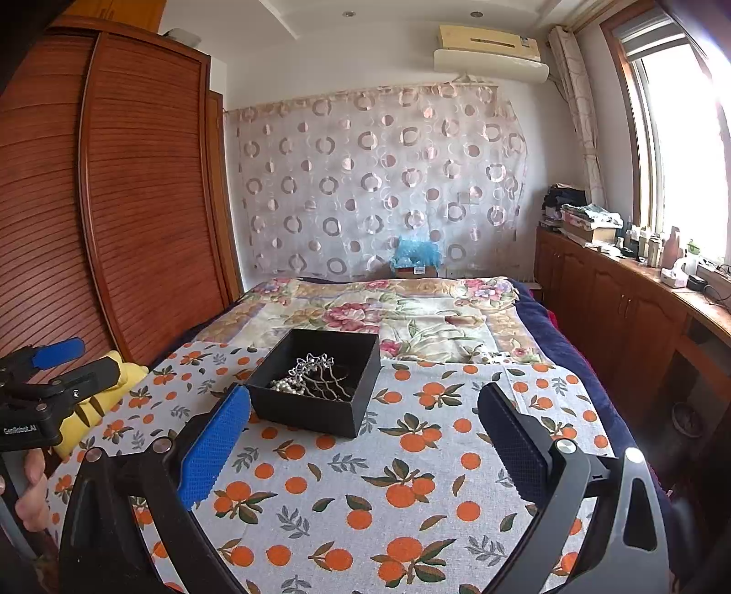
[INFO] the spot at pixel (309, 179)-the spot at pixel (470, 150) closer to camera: The spot at pixel (470, 150)
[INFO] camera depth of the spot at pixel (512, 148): 1.65 m
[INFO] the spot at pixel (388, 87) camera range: 1.62 m
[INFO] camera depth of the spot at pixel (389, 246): 2.14 m
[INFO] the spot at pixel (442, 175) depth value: 1.85 m
